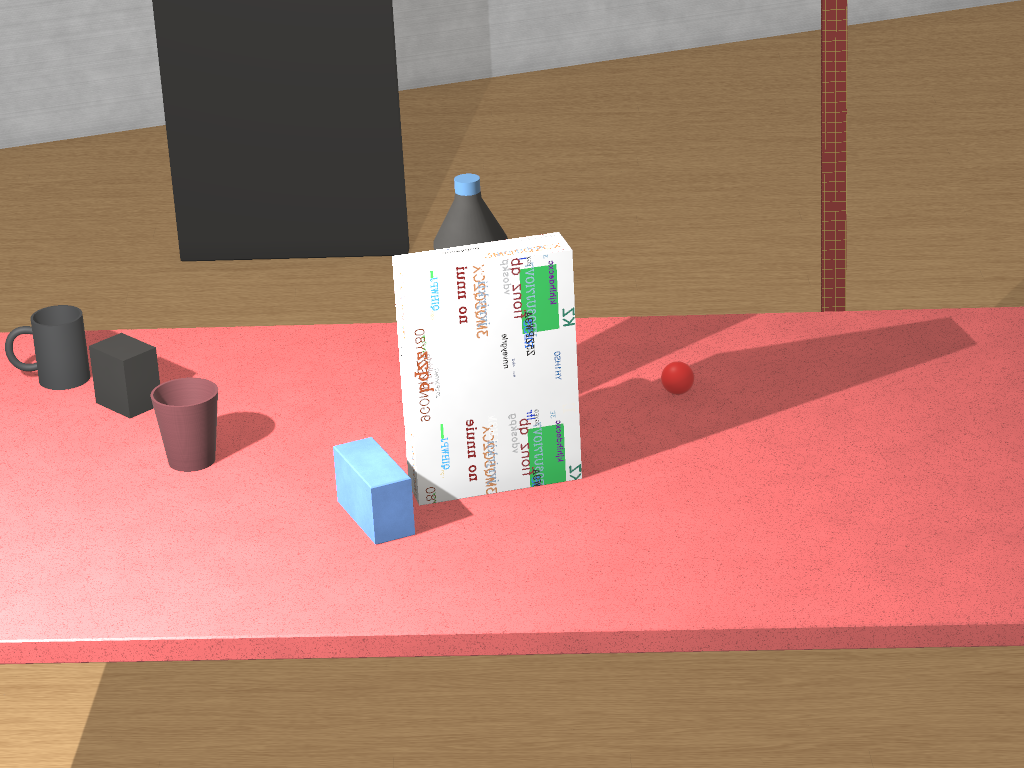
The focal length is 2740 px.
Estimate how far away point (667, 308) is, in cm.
551.9
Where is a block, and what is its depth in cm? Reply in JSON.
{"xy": [124, 374], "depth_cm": 335.4}
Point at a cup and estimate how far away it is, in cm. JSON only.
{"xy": [187, 422], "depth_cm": 320.5}
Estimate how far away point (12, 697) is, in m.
4.300
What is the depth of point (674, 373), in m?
3.342
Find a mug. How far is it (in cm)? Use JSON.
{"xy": [55, 347], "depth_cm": 343.8}
